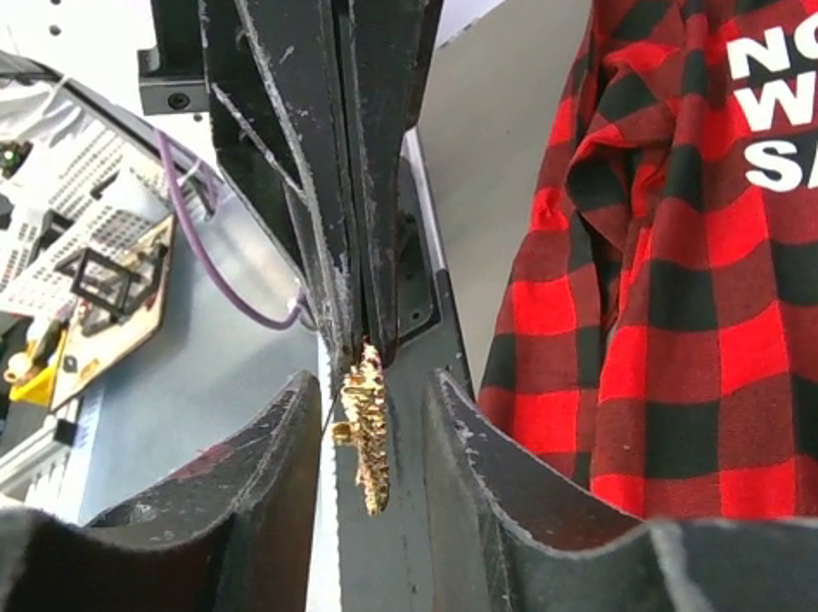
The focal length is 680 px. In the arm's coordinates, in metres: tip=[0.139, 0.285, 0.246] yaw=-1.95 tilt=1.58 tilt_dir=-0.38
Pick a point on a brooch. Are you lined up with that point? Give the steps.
Brooch: at (364, 431)
Where the gripper would land if lowered vertically: (372, 382)
Offset right in the image ≈ 0.001 m
Offset up in the image ≈ -0.014 m
Image right, in the arm's axes = (cos(yaw), sin(yaw)) = (cos(-1.95), sin(-1.95)) = (-0.370, -0.929)
Image up, in the arm's axes = (-sin(yaw), cos(yaw)) = (0.929, -0.370)
Move = offset right × image right + offset up × image up = 0.001 × (-0.370, -0.929) + (-0.014) × (0.929, -0.370) = (-0.013, 0.004) m
Target = tip + move = (0.139, 0.285) + (-0.013, 0.004) = (0.126, 0.289) m
Length of the move = √((-0.013)² + 0.004²) = 0.014 m
Lined up (within 0.02 m)? 0.014 < 0.02, so yes
